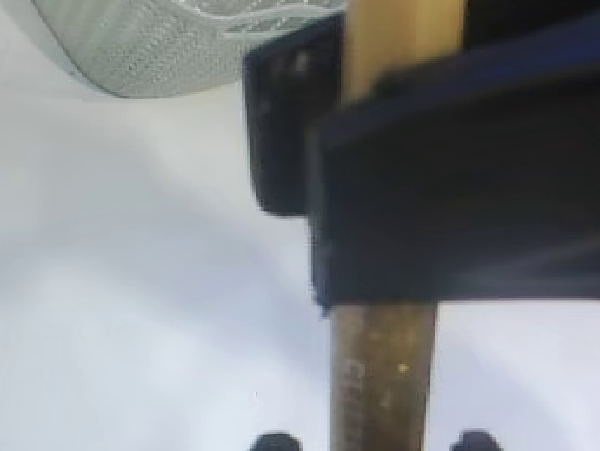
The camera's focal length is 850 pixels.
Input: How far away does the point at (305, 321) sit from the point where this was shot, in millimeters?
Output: 468 mm
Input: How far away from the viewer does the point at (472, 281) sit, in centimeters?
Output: 9.3 cm
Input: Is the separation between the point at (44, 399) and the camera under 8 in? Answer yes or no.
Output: no
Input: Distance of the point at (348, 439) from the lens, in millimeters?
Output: 109 mm
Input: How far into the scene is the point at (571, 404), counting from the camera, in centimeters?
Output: 58.1 cm
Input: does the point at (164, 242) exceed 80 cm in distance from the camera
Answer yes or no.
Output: no
